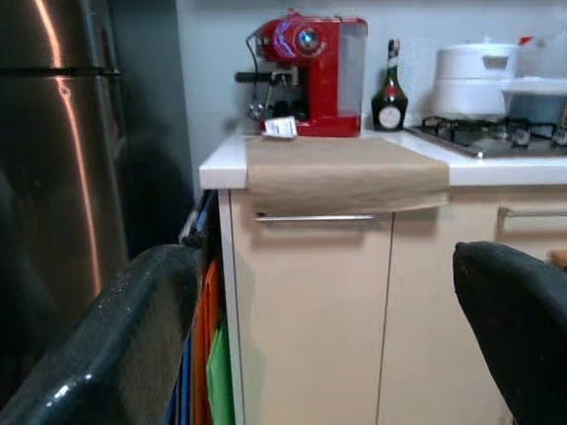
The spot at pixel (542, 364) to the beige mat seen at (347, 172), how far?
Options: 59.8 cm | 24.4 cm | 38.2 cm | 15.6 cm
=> 59.8 cm
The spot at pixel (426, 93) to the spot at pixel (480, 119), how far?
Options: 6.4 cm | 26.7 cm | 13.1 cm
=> 26.7 cm
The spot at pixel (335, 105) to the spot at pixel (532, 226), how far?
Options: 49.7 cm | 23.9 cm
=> 49.7 cm
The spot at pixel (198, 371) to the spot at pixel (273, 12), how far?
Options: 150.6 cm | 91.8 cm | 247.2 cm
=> 91.8 cm
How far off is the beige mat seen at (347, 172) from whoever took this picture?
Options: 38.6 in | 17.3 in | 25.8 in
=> 25.8 in
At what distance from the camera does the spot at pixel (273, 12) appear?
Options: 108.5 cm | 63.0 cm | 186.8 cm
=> 108.5 cm
